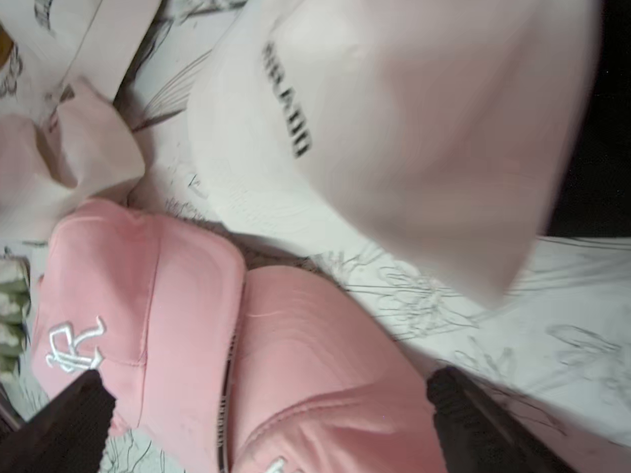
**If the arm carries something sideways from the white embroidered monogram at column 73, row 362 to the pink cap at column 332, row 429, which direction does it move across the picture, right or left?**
right

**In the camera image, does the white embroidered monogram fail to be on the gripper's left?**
no

